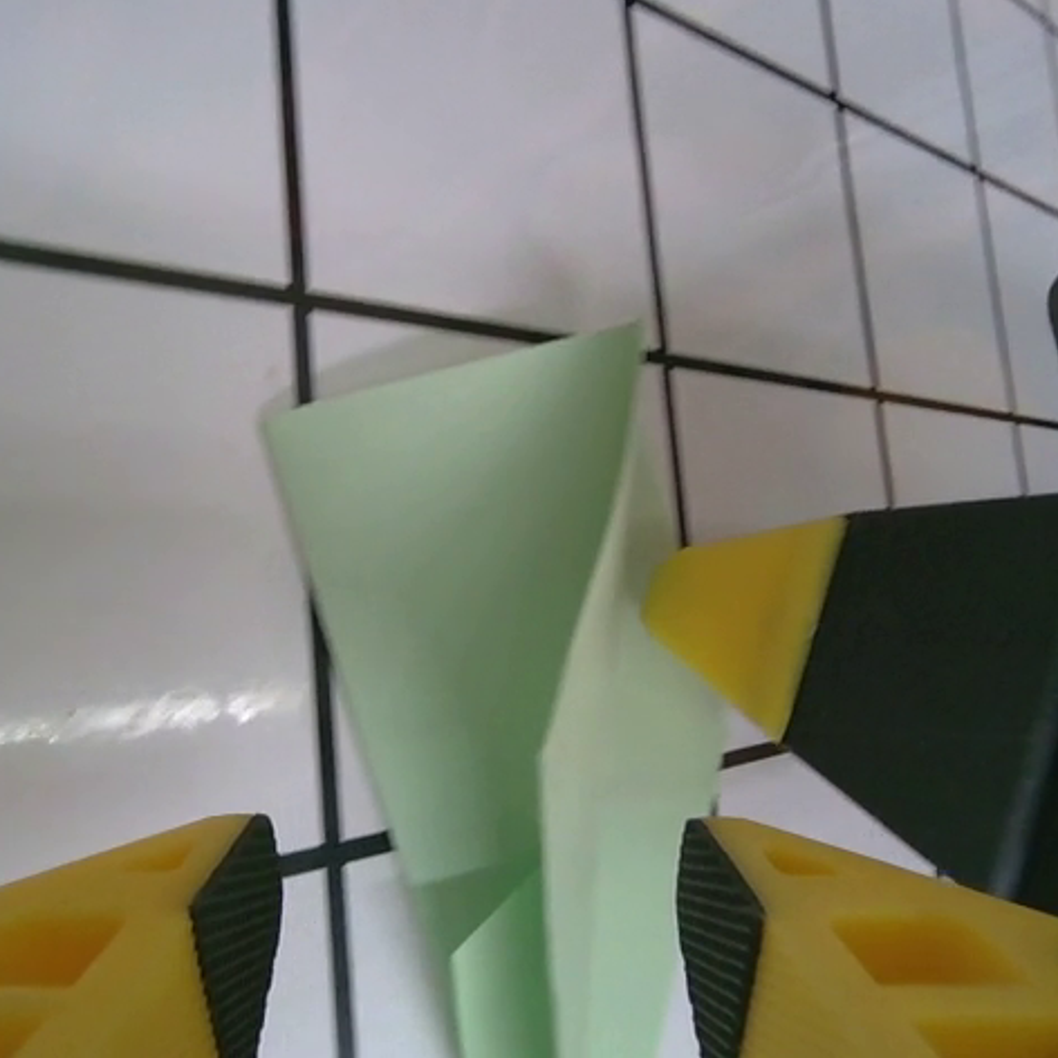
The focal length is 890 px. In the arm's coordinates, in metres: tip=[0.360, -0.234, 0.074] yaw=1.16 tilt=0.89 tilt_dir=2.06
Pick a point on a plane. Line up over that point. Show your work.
Plane: pixel (483, 644)
Going straight down, the gripper lands at: (236, 804)
Offset right in the image ≈ 0.050 m
Offset up in the image ≈ 0.028 m
Image right, in the arm's axes = (cos(yaw), sin(yaw)) = (cos(1.16), sin(1.16)) = (0.399, 0.917)
Image up, in the arm's axes = (-sin(yaw), cos(yaw)) = (-0.917, 0.399)
Move = offset right * image right + offset up * image up = 0.050 * (0.399, 0.917) + 0.028 * (-0.917, 0.399) = (-0.006, 0.057) m
New position = tip + move = (0.360, -0.234) + (-0.006, 0.057) = (0.354, -0.177) m
Distance to move = sqrt((-0.006)^2 + 0.057^2) = 0.057 m
Lined up to begin with (within 0.02 m)? 0.057 >= 0.02, so no
